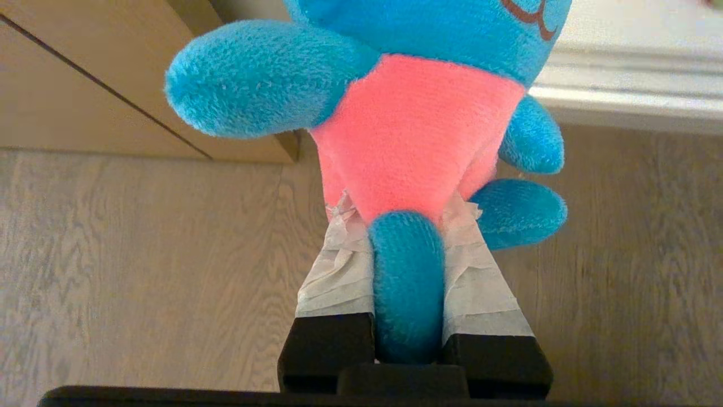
[request] Depth estimate for point column 120, row 153, please. Tell me briefly.
[reply] Around 0.664 meters.
[request] Depth estimate for point column 633, row 370, please. Tell me briefly.
[reply] Around 0.581 meters.
[request] Depth estimate for point column 300, row 271, please. Tell me briefly.
[reply] Around 0.633 meters.
[request] Depth estimate for point column 268, row 335, please. Tell me briefly.
[reply] Around 0.620 meters.
[request] Depth estimate for point column 269, row 204, please. Tell me briefly.
[reply] Around 0.661 meters.
[request] Depth estimate for point column 51, row 150, please. Tell me briefly.
[reply] Around 0.685 meters.
[request] From the camera's point of view, is point column 287, row 255 more than 0.3 meters away?
[reply] yes
